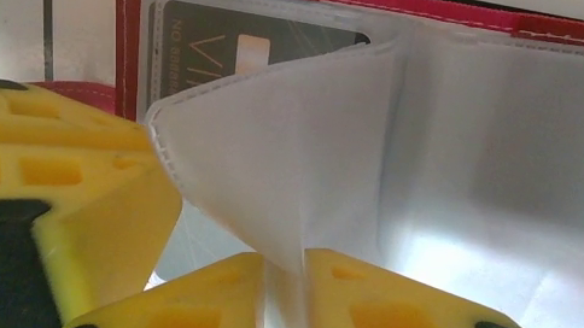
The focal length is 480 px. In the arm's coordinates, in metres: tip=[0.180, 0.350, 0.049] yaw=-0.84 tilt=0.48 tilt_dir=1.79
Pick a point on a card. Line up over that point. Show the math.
Card: pixel (204, 47)
Where the gripper would land: (284, 276)
Offset right in the picture ≈ -0.033 m
Offset up in the picture ≈ 0.041 m
Picture right, in the arm's axes = (cos(yaw), sin(yaw)) = (cos(-0.84), sin(-0.84)) = (0.667, -0.745)
Picture up, in the arm's axes = (-sin(yaw), cos(yaw)) = (0.745, 0.667)
Move = offset right × picture right + offset up × picture up = -0.033 × (0.667, -0.745) + 0.041 × (0.745, 0.667) = (0.009, 0.052) m
Goal = tip + move = (0.180, 0.350) + (0.009, 0.052) = (0.189, 0.402) m
Distance to move = √(0.009² + 0.052²) = 0.053 m
Lined up to begin with (within 0.02 m)? 0.053 ≥ 0.02, so no
